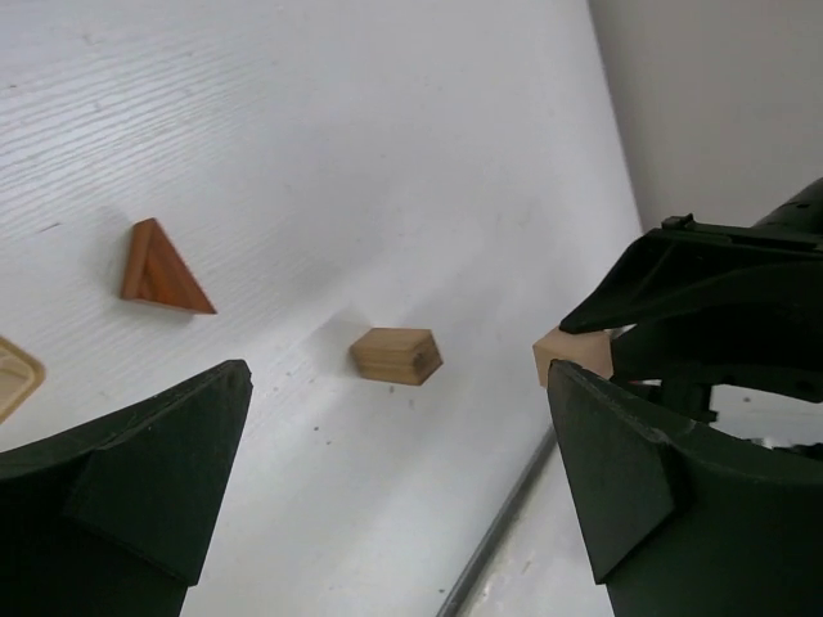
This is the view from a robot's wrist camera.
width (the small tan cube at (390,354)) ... 4 cm.
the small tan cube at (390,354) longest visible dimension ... 7 cm.
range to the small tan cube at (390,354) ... 35 cm.
